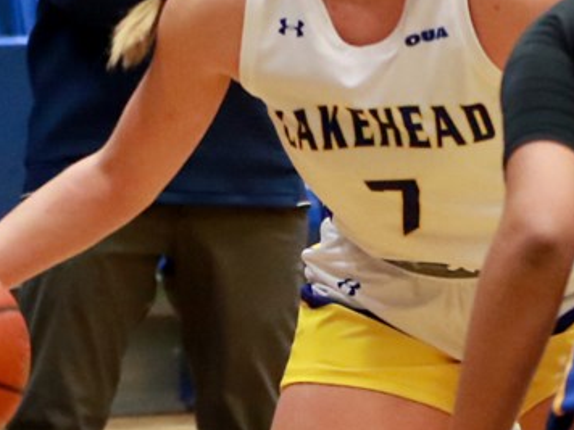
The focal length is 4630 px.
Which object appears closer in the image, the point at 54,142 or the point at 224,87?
the point at 224,87

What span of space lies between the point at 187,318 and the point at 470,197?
6.71ft

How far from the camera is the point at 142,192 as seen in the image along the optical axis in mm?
6704

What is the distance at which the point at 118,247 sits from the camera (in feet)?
27.7

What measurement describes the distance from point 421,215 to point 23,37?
14.8 ft

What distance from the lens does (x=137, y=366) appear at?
11.4 meters

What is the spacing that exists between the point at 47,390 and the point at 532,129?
12.1 ft

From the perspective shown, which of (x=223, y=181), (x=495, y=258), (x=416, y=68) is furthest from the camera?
(x=223, y=181)

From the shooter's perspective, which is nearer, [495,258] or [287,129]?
[495,258]

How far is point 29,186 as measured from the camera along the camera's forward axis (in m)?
8.50

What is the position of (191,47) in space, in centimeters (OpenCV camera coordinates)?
(-14, -24, 658)

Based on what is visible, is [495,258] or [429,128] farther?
[429,128]

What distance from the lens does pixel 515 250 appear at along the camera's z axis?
15.1 ft

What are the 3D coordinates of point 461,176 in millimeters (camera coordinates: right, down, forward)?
(244, -54, 6452)

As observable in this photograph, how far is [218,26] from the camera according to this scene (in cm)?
654

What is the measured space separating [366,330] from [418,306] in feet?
0.26

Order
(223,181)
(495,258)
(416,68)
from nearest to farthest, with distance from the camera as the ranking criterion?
(495,258), (416,68), (223,181)

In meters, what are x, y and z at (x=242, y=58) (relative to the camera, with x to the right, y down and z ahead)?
(-0.06, -0.22, 6.49)

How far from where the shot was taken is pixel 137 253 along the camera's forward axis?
849 cm

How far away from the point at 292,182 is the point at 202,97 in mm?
1815

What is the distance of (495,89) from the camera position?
249 inches

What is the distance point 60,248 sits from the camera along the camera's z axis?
22.0 ft

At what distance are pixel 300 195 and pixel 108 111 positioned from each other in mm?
451
